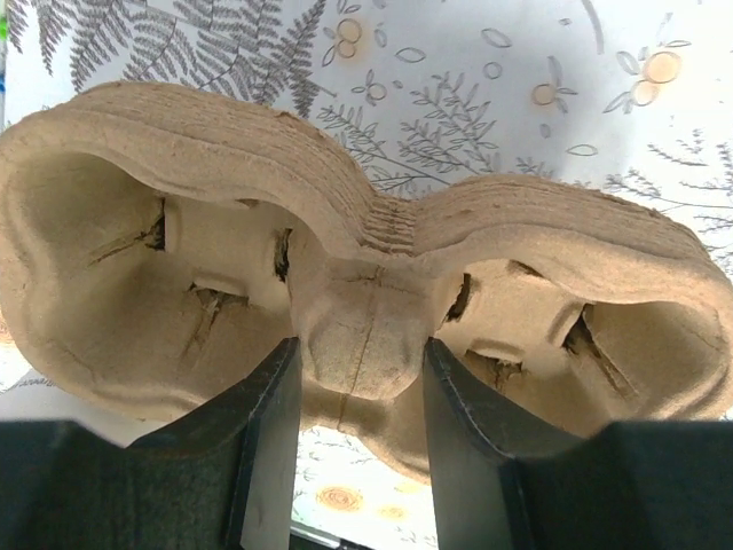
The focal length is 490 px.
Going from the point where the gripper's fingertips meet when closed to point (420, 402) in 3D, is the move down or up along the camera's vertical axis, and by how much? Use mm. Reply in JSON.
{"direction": "down", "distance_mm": 21}

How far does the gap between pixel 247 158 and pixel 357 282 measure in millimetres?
41

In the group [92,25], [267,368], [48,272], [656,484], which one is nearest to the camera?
[656,484]

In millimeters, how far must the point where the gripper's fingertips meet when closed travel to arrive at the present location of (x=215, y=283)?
61

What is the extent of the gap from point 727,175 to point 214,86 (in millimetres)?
214

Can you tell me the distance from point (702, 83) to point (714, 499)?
201mm

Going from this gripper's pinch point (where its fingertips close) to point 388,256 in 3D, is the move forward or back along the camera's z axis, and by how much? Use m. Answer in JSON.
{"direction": "back", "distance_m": 0.025}

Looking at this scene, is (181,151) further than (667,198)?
No

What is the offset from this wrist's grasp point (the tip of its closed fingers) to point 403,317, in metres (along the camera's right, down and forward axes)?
(0.010, -0.009, -0.019)

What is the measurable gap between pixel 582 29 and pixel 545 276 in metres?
0.108

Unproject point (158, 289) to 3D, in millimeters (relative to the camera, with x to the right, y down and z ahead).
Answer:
(-73, 5, 174)

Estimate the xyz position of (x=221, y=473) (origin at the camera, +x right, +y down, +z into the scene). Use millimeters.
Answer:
(-18, 25, 61)

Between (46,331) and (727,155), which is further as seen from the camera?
(727,155)

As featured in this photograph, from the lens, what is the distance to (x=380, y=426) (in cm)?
15.7

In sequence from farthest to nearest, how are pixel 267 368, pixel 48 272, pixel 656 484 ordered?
pixel 48 272 > pixel 267 368 > pixel 656 484

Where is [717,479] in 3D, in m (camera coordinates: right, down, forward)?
(0.023, 0.013, 0.031)

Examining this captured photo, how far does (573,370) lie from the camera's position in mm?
161

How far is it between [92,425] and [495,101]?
0.194 m

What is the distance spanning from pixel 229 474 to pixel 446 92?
6.65 inches

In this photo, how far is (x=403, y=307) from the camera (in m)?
0.130

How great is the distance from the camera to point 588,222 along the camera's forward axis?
12.0 centimetres

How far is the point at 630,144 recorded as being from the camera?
0.644 ft

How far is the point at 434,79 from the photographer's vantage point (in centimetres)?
19.1

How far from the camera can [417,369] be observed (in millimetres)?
139

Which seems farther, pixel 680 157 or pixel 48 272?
pixel 680 157

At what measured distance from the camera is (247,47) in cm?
19.2

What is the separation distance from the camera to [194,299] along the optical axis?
17.6 cm
